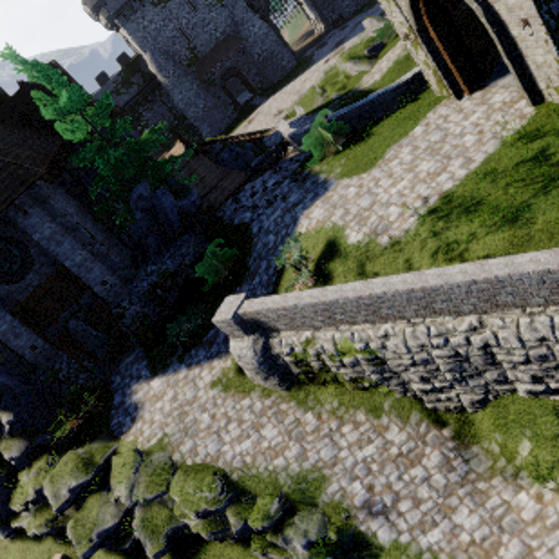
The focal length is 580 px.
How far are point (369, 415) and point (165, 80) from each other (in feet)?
160

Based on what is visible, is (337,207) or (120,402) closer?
(337,207)

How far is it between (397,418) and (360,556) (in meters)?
3.44

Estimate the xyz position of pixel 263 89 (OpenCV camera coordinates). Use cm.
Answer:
(-155, -1944, 5949)

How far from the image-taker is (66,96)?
2280cm

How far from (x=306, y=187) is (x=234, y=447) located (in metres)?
9.23

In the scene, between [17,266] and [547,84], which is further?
[17,266]

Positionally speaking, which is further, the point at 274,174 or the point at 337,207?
the point at 274,174

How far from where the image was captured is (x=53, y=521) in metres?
21.1

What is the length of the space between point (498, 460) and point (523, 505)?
1292 mm

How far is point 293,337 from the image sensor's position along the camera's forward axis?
53.5ft

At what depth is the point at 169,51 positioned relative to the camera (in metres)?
56.1

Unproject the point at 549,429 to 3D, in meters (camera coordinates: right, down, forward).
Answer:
(5.76, 3.20, 12.09)

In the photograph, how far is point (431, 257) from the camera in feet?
44.0

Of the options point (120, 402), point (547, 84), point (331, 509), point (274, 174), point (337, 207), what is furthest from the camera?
point (274, 174)

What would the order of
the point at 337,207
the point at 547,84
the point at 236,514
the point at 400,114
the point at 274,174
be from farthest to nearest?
the point at 274,174, the point at 400,114, the point at 337,207, the point at 236,514, the point at 547,84

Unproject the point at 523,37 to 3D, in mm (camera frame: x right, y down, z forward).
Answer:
(5493, -5429, 12781)

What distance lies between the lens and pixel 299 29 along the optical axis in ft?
261

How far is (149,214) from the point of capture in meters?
23.5

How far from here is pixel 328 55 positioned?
51.4 meters

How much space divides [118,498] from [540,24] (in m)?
18.2

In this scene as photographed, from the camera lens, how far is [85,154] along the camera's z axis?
76.6 ft

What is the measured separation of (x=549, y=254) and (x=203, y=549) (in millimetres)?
13029
